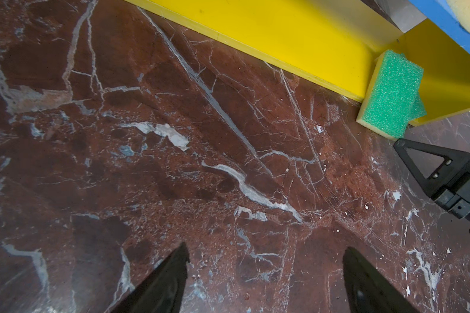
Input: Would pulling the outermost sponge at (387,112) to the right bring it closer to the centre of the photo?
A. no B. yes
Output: A. no
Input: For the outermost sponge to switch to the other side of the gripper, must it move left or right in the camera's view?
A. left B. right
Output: A. left
